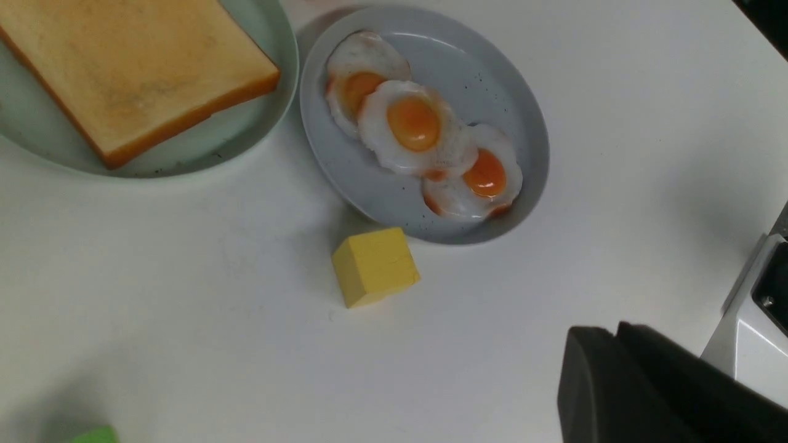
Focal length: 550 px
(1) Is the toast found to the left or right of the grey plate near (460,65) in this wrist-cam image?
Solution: Left.
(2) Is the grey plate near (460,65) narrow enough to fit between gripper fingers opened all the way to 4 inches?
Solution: No.
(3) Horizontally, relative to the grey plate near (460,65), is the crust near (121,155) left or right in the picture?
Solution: Left.
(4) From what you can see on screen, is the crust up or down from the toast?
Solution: Down.
